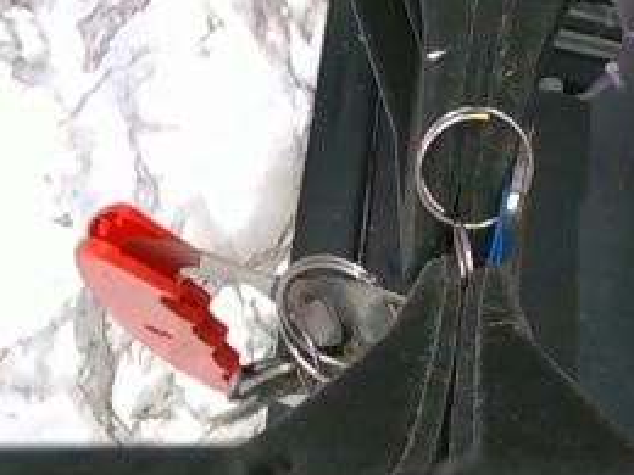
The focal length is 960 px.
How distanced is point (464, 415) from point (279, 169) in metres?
0.432

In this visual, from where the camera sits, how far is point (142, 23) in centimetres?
52.5

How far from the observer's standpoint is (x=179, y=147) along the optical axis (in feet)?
1.670

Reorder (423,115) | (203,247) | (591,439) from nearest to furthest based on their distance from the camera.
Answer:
(591,439)
(423,115)
(203,247)

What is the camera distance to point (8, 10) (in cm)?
51.3

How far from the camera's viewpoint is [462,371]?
100mm

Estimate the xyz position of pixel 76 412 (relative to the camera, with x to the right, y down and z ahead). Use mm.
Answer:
(-105, 78, 466)

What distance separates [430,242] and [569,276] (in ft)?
1.278

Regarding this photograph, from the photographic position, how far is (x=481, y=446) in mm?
79

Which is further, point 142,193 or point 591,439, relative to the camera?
point 142,193

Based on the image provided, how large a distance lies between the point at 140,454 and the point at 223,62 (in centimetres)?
50.2

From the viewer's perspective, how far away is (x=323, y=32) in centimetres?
54.2

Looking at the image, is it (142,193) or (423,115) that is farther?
(142,193)

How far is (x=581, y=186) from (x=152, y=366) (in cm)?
25.2

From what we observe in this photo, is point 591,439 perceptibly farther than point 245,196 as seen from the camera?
No

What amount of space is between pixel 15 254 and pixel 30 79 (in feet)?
0.295

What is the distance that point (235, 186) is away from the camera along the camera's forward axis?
0.508 metres

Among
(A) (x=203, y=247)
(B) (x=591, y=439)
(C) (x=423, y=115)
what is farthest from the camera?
(A) (x=203, y=247)

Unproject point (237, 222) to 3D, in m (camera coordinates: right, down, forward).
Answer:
(-0.038, -0.008, 0.503)

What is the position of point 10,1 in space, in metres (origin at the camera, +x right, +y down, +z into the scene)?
(-0.153, -0.121, 0.515)

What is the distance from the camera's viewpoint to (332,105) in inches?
21.04

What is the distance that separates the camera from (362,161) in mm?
529

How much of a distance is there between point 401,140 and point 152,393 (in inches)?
12.92
